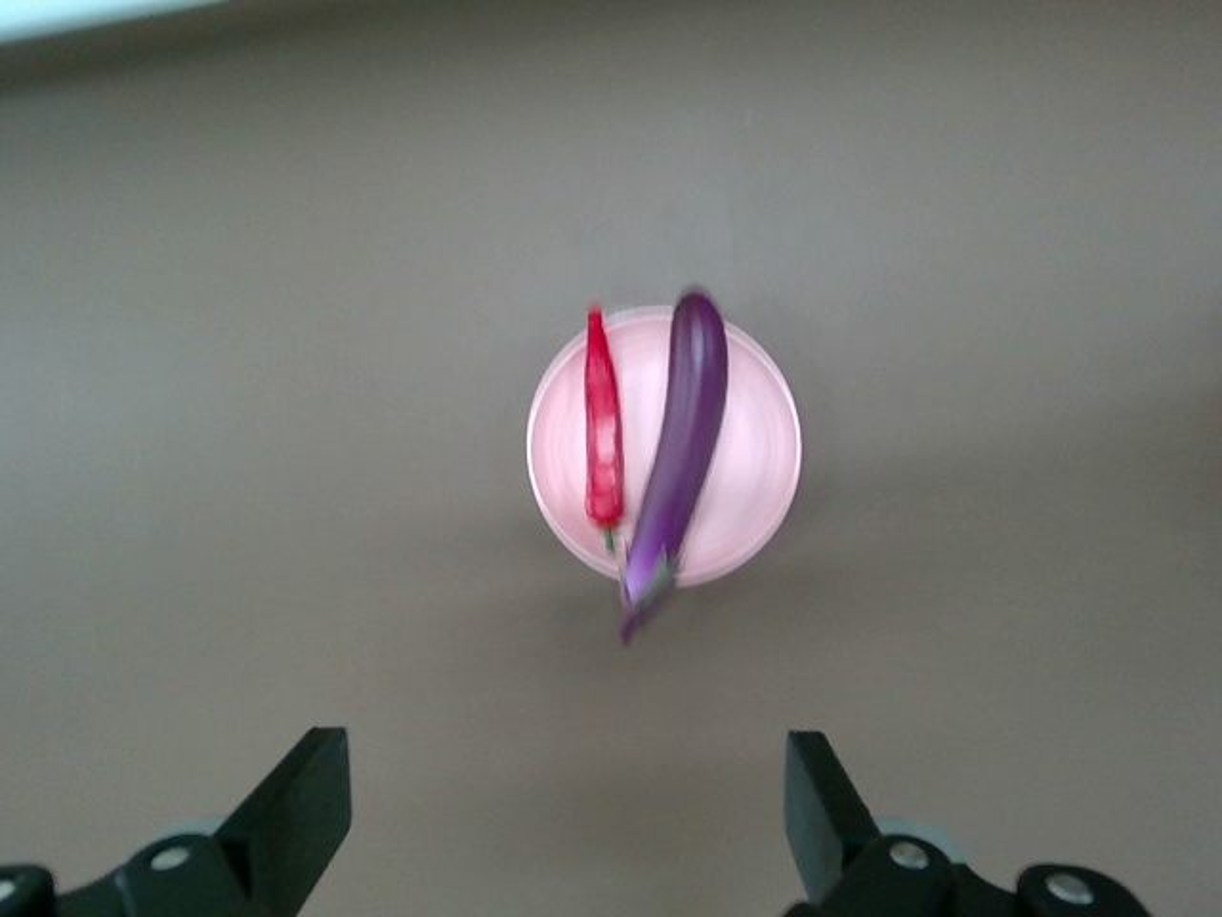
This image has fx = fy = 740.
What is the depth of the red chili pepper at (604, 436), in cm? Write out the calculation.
Real span ≈ 16.3 cm
Edges: (602, 316), (606, 539)
Span in the image = √((606 − 602)² + (539 − 316)²) = 223 px
Distance = focal length × real span / span in the image = 740 × 16.3 / 223 = 54.1 cm
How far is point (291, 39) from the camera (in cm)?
54.3
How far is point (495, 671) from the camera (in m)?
0.590
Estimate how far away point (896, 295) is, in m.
0.529
